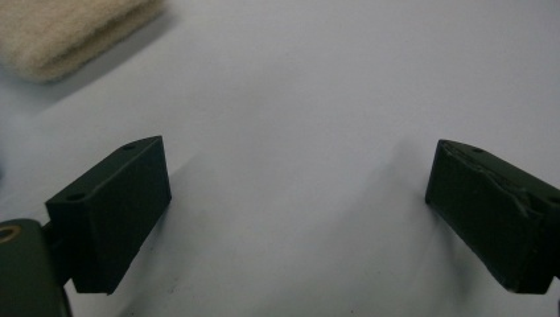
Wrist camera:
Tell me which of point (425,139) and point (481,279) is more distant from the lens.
Point (425,139)
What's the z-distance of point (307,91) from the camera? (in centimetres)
12.1 centimeters
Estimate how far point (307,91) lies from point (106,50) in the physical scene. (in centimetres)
9.3 centimeters
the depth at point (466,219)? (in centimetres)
7.6 centimeters
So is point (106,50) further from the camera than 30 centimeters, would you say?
Nope
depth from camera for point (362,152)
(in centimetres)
10.9 centimeters
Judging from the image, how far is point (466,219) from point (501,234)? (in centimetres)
1.1 centimeters
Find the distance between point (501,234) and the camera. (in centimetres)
6.5 centimeters
